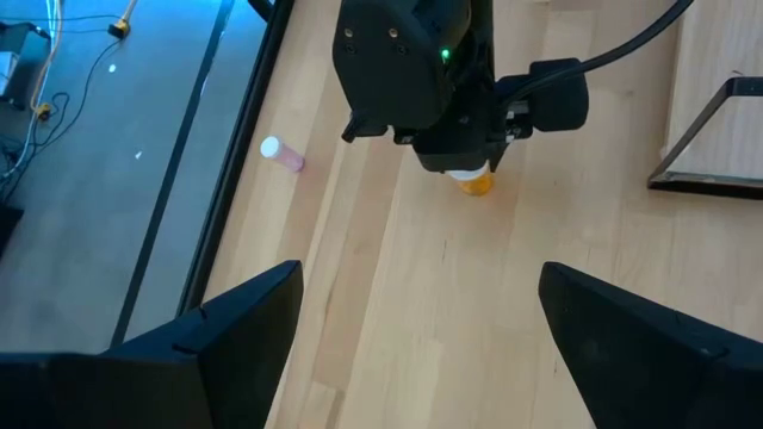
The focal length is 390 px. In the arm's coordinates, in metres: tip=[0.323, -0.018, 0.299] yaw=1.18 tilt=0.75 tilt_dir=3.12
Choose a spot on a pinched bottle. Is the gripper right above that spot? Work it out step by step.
Pinched bottle: pixel (473, 180)
Going straight down, the gripper lands at: (495, 335)
Gap right in the picture: about -0.004 m
Gap up in the picture: about 0.146 m
Picture right, in the arm's axes = (cos(yaw), sin(yaw)) = (cos(1.18), sin(1.18)) = (0.381, 0.925)
Picture up, in the arm's axes = (-sin(yaw), cos(yaw)) = (-0.925, 0.381)
Move = gap right * picture right + gap up * picture up = -0.004 * (0.381, 0.925) + 0.146 * (-0.925, 0.381) = (-0.137, 0.052) m
New position = tip + move = (0.323, -0.018) + (-0.137, 0.052) = (0.186, 0.034) m
Distance to move = sqrt((-0.137)^2 + 0.052^2) = 0.147 m
Lined up (within 0.02 m)? 0.147 >= 0.02, so no
